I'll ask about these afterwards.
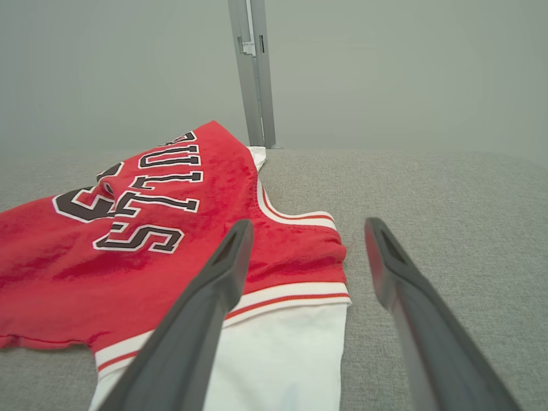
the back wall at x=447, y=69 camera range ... 596 millimetres
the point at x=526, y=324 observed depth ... 170 millimetres
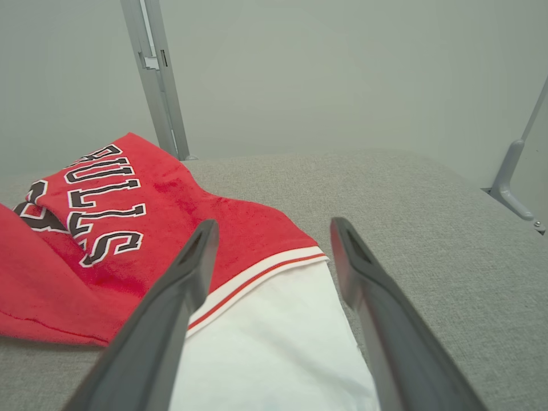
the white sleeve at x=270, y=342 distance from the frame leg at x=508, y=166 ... 1023 millimetres
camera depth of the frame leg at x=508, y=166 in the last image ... 870 millimetres
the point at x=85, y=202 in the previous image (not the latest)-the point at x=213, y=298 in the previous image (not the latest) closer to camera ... the point at x=213, y=298 in the previous image (not the latest)
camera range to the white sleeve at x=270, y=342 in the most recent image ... 186 millimetres
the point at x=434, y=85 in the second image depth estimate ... 727 millimetres
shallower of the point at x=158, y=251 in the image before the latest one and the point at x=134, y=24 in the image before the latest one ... the point at x=158, y=251 in the image before the latest one
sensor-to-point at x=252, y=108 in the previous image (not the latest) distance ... 719 millimetres
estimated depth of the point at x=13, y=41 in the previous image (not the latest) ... 701 millimetres
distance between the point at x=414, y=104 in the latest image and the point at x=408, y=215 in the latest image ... 573 millimetres
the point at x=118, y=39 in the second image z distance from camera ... 588 millimetres
